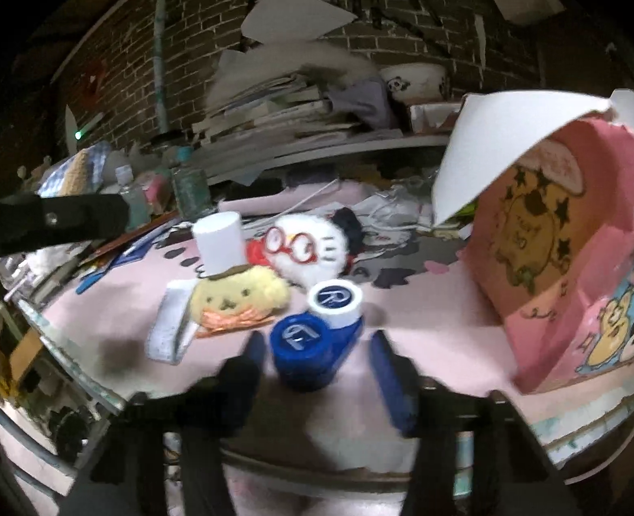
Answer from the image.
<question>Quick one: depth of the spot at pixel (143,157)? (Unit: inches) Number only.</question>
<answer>17.1</answer>
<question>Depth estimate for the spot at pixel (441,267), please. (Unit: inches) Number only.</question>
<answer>7.4</answer>
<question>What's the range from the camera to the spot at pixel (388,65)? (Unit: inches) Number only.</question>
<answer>19.0</answer>
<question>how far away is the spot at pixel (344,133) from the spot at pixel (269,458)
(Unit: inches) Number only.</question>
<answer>13.3</answer>
